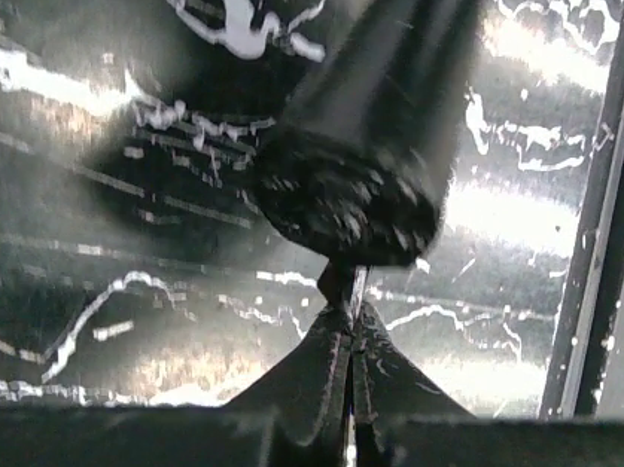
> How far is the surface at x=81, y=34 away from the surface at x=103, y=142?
2.9 centimeters
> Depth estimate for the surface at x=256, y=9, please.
18.3 centimeters
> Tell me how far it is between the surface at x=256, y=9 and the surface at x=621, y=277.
22.7 centimeters
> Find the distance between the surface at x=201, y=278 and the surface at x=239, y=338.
2.4 centimeters
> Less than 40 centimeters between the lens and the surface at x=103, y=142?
yes
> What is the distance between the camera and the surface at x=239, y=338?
19.3 centimeters
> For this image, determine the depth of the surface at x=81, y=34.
16.1 centimeters
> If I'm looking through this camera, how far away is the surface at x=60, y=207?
16.4 centimeters
